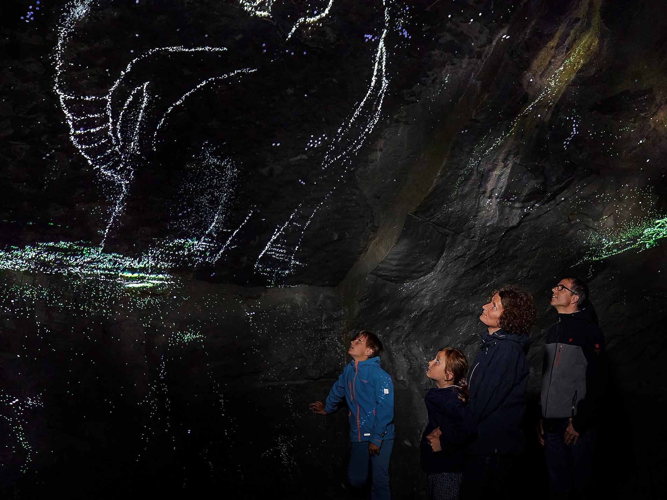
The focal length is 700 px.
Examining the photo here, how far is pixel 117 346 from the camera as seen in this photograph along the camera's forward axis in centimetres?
414

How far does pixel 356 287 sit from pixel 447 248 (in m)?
0.69

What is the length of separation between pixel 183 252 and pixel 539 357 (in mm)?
3196

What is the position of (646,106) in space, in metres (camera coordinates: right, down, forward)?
(2.03, -0.93, 4.32)

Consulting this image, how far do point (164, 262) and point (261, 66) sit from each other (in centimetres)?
144

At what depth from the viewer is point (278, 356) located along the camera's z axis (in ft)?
15.2

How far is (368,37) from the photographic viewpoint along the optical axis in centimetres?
354

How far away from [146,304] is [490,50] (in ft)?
8.24

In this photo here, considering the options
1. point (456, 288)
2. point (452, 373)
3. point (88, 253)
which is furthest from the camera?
point (456, 288)

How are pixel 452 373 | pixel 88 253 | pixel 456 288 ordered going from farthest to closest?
pixel 456 288 → pixel 88 253 → pixel 452 373

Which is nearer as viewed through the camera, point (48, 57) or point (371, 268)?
point (48, 57)

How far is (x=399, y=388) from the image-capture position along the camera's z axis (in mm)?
4999

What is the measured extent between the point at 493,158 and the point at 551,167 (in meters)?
0.46

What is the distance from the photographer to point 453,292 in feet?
16.9

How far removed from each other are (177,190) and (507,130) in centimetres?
201

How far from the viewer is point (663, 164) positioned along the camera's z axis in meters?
4.79

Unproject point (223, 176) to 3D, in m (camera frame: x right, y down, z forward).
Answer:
(-0.61, -0.41, 3.97)

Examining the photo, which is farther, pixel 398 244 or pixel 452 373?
pixel 398 244

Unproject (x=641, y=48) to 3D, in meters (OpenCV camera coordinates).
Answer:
(1.84, -1.20, 3.97)

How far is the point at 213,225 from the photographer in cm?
422

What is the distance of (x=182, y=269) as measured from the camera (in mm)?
4427

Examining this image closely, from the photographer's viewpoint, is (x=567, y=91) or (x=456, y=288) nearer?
(x=567, y=91)

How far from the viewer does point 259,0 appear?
3245 millimetres
